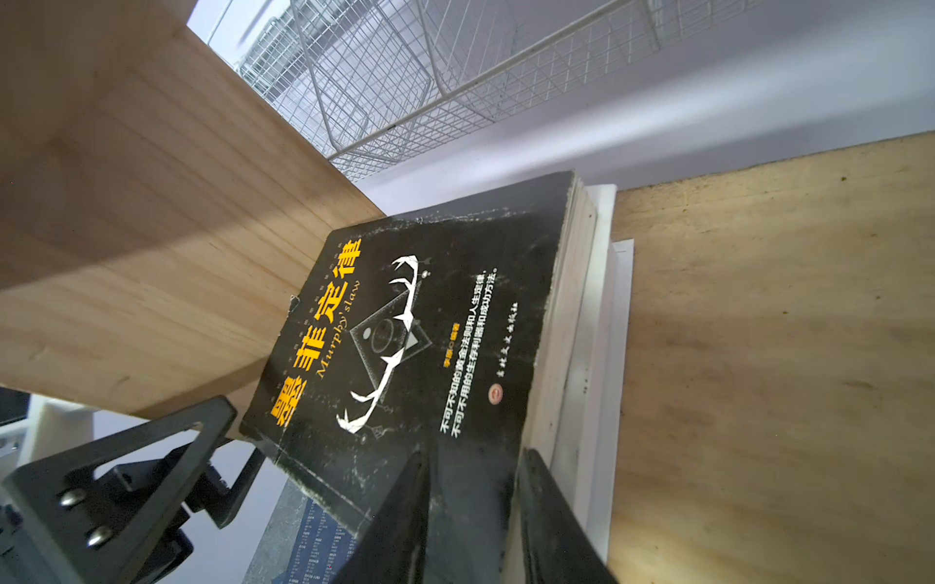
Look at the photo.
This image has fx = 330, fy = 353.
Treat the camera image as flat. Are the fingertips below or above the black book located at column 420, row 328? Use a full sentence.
The fingertips appear below the black book located at column 420, row 328 in the camera image.

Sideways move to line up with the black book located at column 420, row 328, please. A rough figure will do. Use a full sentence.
To be in line with the black book located at column 420, row 328, the fingertips should slide 2 centimetres to the left.

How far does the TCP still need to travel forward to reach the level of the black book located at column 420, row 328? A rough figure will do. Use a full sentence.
Projected onto the approach axis, the distance from the fingertips to the black book located at column 420, row 328 comes to 6 centimetres.

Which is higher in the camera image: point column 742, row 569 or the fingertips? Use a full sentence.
The fingertips are higher in the camera image.

